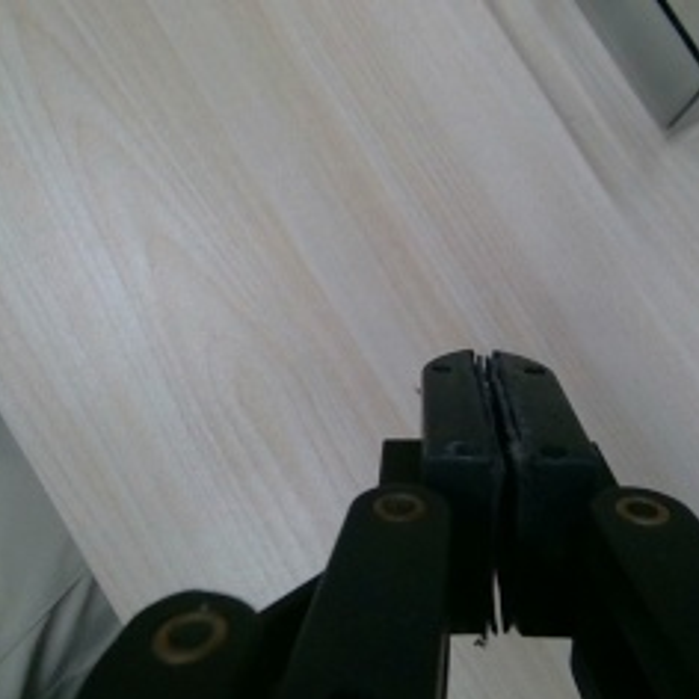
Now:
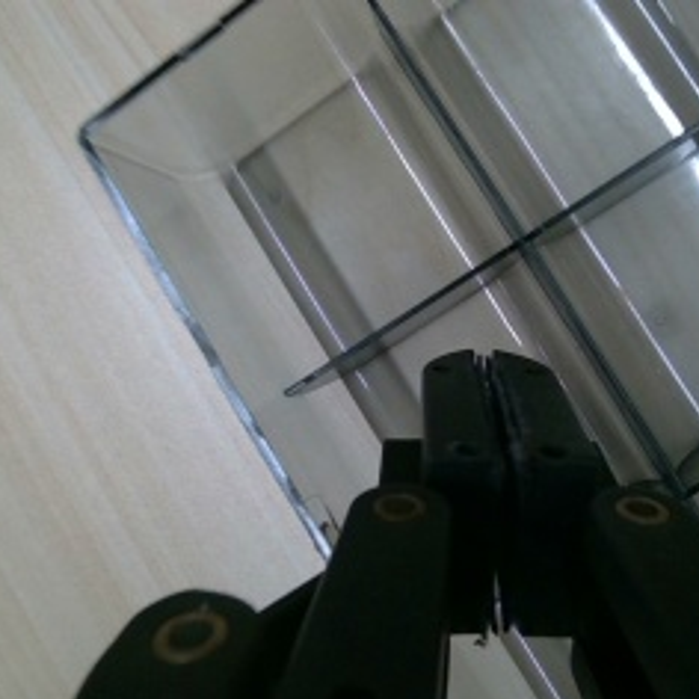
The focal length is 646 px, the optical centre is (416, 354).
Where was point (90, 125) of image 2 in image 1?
out of view
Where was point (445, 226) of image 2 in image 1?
out of view
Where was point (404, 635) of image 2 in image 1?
on the gripper
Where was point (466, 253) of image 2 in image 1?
out of view
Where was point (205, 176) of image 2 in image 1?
out of view
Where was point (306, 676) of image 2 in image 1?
on the gripper
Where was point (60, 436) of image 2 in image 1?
out of view
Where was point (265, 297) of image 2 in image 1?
out of view
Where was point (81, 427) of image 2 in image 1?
out of view
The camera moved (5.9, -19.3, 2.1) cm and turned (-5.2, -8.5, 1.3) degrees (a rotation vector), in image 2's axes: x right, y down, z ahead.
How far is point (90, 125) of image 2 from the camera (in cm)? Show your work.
Same point in image 1: out of view, so can't triangulate
Depth by eye ≈ 12.2 cm
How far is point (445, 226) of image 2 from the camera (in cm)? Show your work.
Same point in image 1: out of view, so can't triangulate
Depth by eye ≈ 15.6 cm
